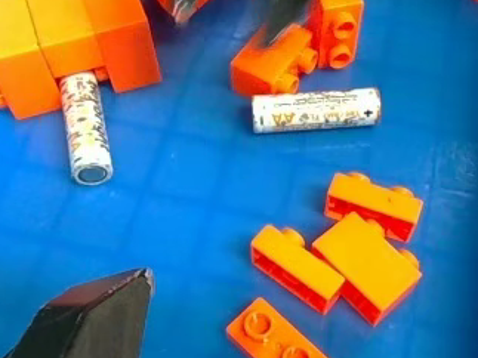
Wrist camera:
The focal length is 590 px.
The batteries has a depth from the camera of 20.4 centimeters.
The batteries has a width of 1.3 centimeters.
Lengthwise, the batteries comes in at around 4.5 centimeters.
